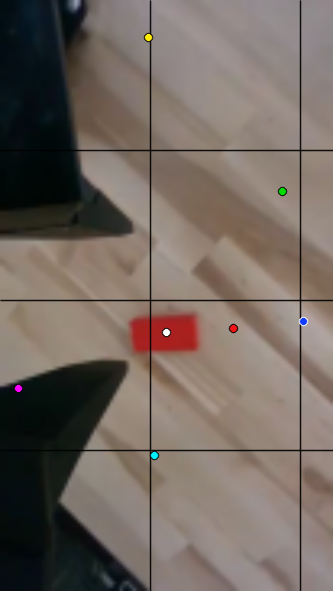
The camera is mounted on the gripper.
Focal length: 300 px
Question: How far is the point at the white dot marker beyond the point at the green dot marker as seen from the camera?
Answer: around 38 millimeters

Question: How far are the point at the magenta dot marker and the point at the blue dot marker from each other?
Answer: around 239 millimeters

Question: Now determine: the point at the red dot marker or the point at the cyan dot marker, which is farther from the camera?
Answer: the point at the cyan dot marker

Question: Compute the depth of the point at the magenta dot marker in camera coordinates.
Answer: around 79 millimeters

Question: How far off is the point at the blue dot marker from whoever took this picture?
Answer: around 258 millimeters

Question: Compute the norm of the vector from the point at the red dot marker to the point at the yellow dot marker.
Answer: around 255 millimeters

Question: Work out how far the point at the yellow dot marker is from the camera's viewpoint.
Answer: around 243 millimeters

